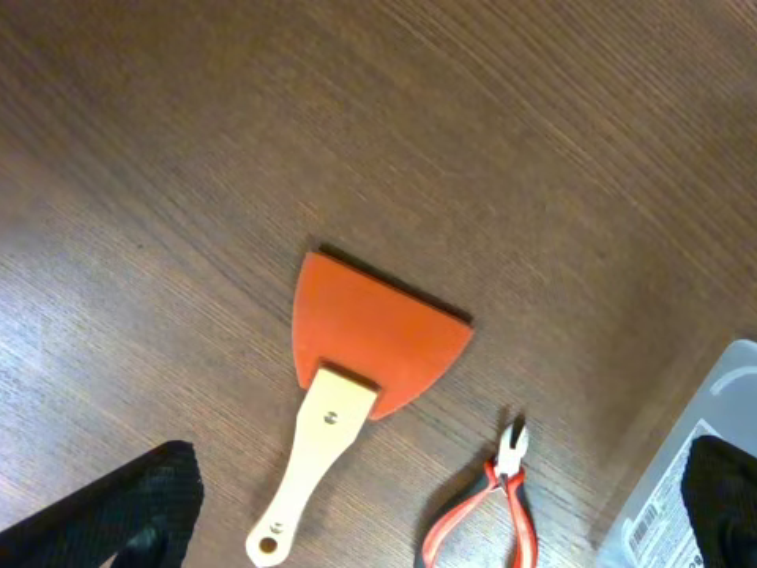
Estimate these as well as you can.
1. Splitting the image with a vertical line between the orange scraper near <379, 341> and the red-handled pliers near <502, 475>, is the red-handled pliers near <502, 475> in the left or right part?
Right.
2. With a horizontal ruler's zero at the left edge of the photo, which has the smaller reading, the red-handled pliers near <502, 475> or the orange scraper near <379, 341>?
The orange scraper.
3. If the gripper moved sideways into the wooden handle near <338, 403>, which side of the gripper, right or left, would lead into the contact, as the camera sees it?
Left.
